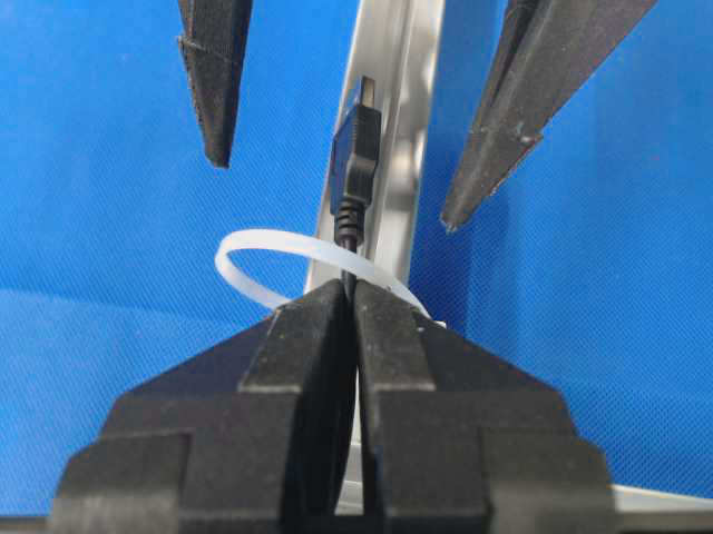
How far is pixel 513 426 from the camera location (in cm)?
7.7

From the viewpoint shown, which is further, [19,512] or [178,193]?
[178,193]

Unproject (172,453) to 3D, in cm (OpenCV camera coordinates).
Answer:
(-1.8, 1.7, 7.1)

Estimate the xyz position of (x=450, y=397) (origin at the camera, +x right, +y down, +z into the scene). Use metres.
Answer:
(0.011, 0.014, 0.082)

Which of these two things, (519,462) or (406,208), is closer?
(519,462)

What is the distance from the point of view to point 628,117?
27.2cm

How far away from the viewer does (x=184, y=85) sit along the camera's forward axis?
26.6 cm

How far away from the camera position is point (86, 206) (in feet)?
0.809

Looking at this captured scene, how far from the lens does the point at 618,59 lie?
0.924 ft

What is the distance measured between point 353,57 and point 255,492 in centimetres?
19.2

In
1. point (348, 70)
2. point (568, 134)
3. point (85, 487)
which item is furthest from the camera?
point (568, 134)

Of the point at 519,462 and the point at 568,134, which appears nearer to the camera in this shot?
the point at 519,462

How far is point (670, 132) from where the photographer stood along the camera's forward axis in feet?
0.887

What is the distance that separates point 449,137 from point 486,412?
199 millimetres

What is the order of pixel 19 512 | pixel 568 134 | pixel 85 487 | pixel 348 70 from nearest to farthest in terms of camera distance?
pixel 85 487 < pixel 19 512 < pixel 348 70 < pixel 568 134

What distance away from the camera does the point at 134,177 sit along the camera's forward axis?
25.2 centimetres

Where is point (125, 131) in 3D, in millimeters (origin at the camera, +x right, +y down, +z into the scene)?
(-81, -52, 258)

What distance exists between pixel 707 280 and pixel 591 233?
42 millimetres

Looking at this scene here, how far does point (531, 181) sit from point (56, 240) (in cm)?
16.6

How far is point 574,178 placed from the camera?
0.858 feet

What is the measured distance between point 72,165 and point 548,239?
0.168 m

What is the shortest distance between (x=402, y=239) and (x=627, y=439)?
0.094 m

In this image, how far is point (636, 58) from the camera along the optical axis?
0.282 m
